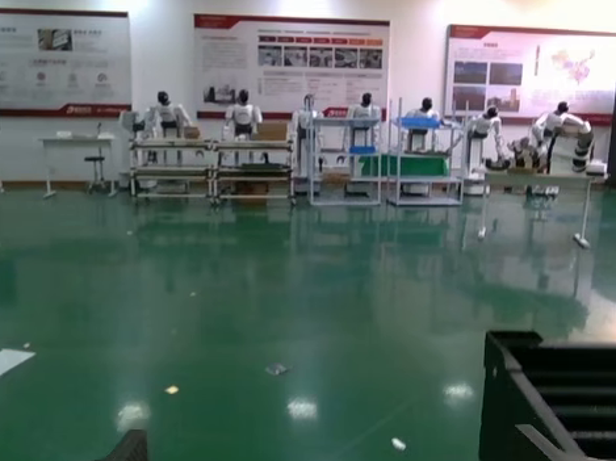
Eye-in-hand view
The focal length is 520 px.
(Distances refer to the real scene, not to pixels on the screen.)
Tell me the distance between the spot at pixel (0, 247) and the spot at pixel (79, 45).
4.25 metres
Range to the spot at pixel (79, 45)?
7.48 metres
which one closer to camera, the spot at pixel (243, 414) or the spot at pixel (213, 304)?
the spot at pixel (243, 414)
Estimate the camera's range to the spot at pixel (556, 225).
5.50 metres
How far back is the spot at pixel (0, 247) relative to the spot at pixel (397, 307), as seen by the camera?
1.29 metres
